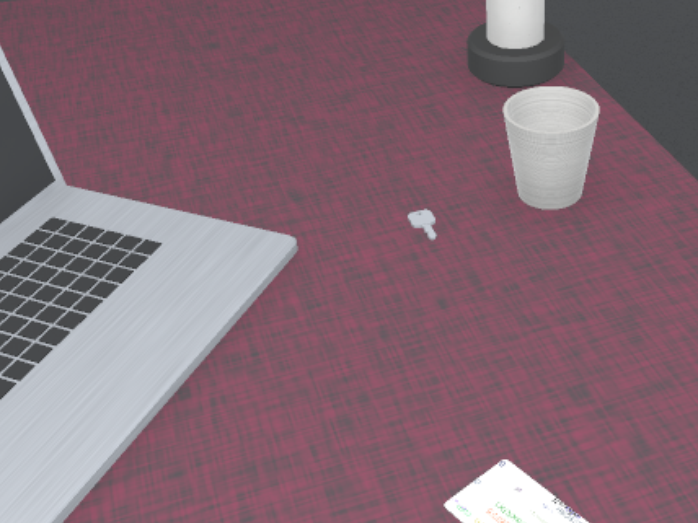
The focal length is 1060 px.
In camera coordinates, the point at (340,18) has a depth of one hundred twenty-three centimetres.
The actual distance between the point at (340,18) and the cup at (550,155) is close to forty-six centimetres.
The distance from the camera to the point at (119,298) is eighty-three centimetres.
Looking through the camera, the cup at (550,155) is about eighty-four centimetres away.
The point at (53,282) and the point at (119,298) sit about six centimetres from each other.
